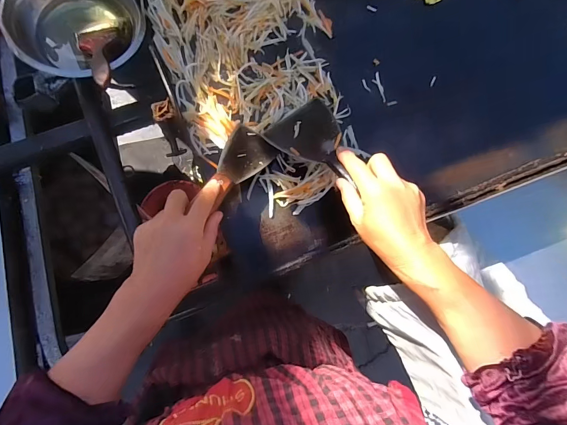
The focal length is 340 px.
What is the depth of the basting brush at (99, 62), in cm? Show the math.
Edges: (108, 28), (101, 88)
Physical size across the view ≈ 8.4 cm
Size in pixels = √((108 − 101)² + (88 − 28)²) = 60 px
Depth = focal length × physical size ÷ size in pixels = 340 × 8.4 ÷ 60 = 47.6 cm
